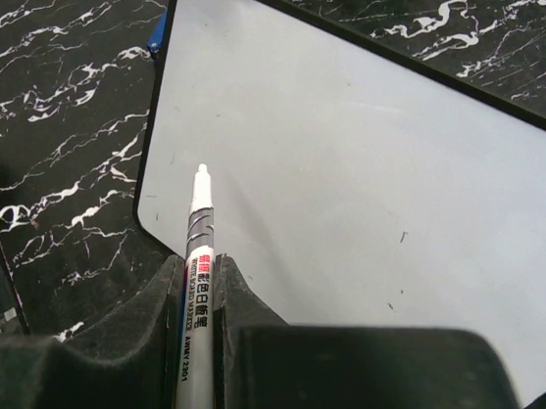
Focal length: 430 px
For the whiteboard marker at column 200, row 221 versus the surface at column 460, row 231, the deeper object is the surface at column 460, row 231.
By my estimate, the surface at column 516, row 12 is 50 cm from the camera.
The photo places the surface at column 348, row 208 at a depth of 26 cm.
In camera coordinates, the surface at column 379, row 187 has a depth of 24 cm.
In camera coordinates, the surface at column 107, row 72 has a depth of 46 cm.
